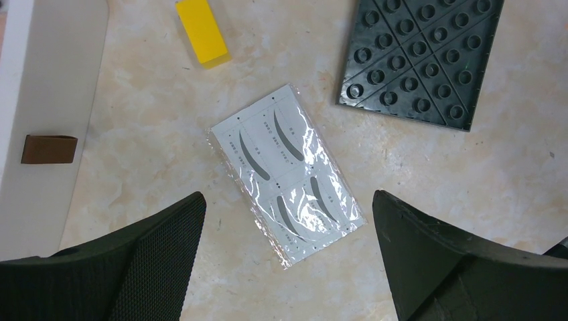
Operator: Which of the yellow block at column 201, row 30 or the card at column 288, row 170 has the larger y coordinate if y increases downward in the image?
Robot: the card
Operator: If you kept only the pixel columns with index below width / 2, would the dark grey studded baseplate at column 422, row 57 still be visible?
Robot: no
Operator: If this photo were turned upside down, which would then appear lower in it: the dark grey studded baseplate at column 422, row 57 or the card at column 288, row 170?
Robot: the dark grey studded baseplate
Operator: Moving a pointer leftward across the image, is the dark grey studded baseplate at column 422, row 57 reached after the card at column 288, row 170?
Robot: no
Operator: Suppose the yellow block at column 201, row 30 was the goal and the gripper had been traveling to the left as the camera sees it. Has it stopped short or overshot?
Robot: stopped short
